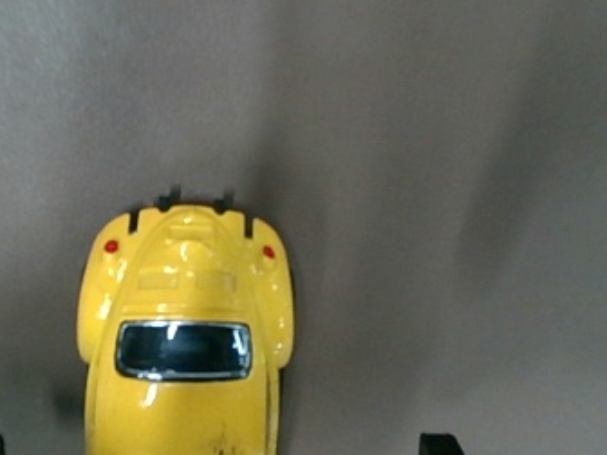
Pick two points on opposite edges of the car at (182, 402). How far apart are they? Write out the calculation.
Actual span ≈ 3.8 cm
Endpoints: (85, 402), (279, 402)
Span in the image = 279 - 85 = 194 px
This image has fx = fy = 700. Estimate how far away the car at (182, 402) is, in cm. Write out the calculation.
Distance from the camera = focal length × actual span / span in the image = 700 × 3.8 / 194 = 13.7 cm
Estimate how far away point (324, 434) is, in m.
0.172
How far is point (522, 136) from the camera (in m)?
0.151
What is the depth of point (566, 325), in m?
0.166
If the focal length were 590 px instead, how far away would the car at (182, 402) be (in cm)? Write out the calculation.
Distance from the camera = focal length × actual span / span in the image = 590 × 3.8 / 194 = 11.6 cm
